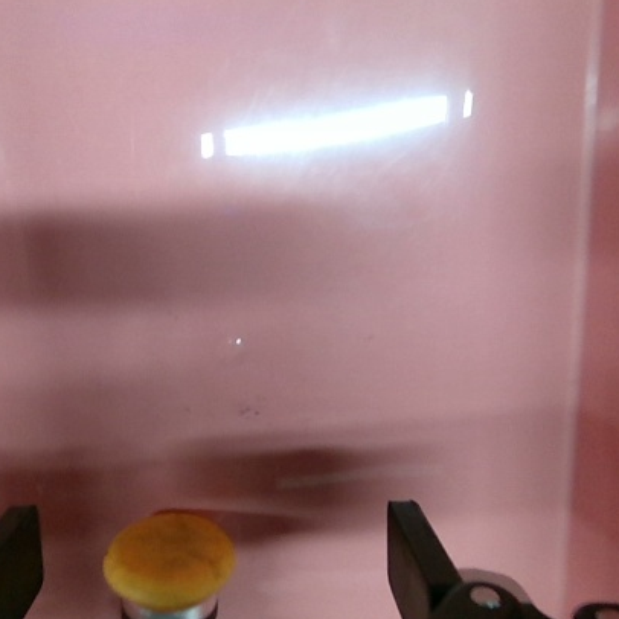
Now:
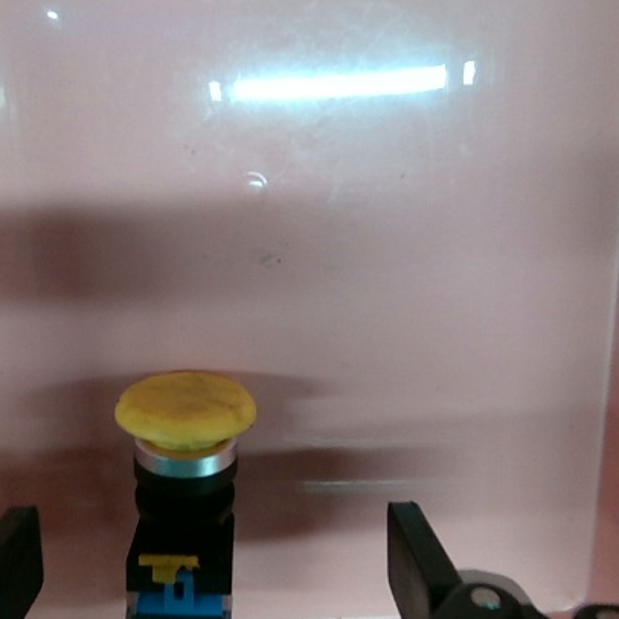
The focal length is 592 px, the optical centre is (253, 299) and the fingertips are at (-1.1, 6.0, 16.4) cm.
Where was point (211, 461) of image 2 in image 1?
[193, 612]
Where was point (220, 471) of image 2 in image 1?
out of view
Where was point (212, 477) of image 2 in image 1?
out of view
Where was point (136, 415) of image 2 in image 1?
[123, 574]
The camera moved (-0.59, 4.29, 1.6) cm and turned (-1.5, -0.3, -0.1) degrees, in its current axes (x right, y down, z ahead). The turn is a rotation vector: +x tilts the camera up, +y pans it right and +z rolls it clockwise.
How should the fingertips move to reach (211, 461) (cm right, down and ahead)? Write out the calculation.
Same point in image 1: (193, 612)
Lens distortion: small
Without the rotation = (193, 612) rotated by (1.5, 0.3, 0.1) degrees = (196, 592)
Shift in y = 592 - 461 = 131 px
Pixels from centre = 592 - 299 = 293 px
Depth = (focal length · move down - pixels from centre · move ahead) / shift = (592 · 4.29 - 293 · 1.6) / 131 = (2539.68 - 468.8) / 131 = 2070.88 / 131 = 15.8 cm
Right of the camera = (x - centre x) · depth / focal length = (211 - 253) · 15.8 / 592 = -1.1 cm
Down from the camera = (y - centre y) · depth / focal length = (461 - 299) · 15.8 / 592 = 4.3 cm
From the fingertips = (right, down, depth) - fingertips = (-1.1, 4.3, 15.8) - (-1.1, 6.0, 16.4) = (0.0, -1.7, -0.6) cm
Would the fingertips close on that exact spot? maybe
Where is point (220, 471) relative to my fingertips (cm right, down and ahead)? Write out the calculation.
Same point in image 1: out of view, so can't triangulate
Depth ≈ 15.8 cm
Right of the camera = (x - centre x) · depth / focal length = (220 - 253) · 15.8 / 592 = -0.9 cm
Down from the camera = (y - centre y) · depth / focal length = (471 - 299) · 15.8 / 592 = 4.6 cm
From the fingertips = (right, down, depth) - fingertips = (-0.9, 4.6, 15.8) - (-1.1, 6.0, 16.4) = (0.2, -1.4, -0.6) cm
Would the fingertips close on that exact spot? maybe
